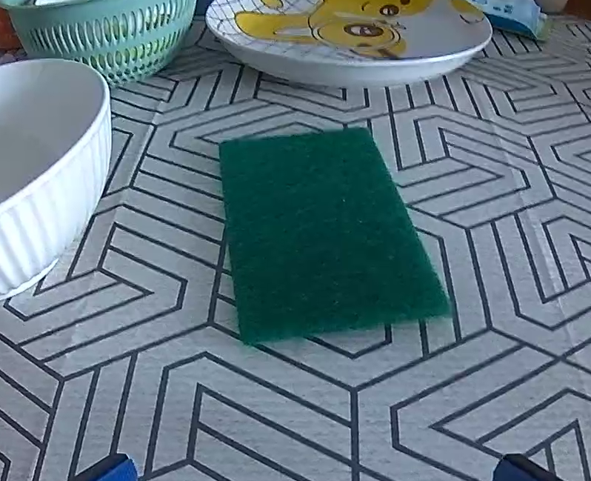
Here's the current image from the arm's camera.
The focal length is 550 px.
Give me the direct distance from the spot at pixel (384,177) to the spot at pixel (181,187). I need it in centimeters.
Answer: Close to 10.3 cm.
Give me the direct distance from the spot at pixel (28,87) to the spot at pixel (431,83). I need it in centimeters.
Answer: Close to 25.4 cm.
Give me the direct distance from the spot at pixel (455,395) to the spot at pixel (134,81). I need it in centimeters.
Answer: Close to 29.9 cm.
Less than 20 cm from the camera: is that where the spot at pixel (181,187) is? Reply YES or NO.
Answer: NO
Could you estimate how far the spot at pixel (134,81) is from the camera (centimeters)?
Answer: Somewhere near 36.8 cm.
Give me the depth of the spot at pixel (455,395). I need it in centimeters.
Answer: Roughly 19.1 cm from the viewpoint.
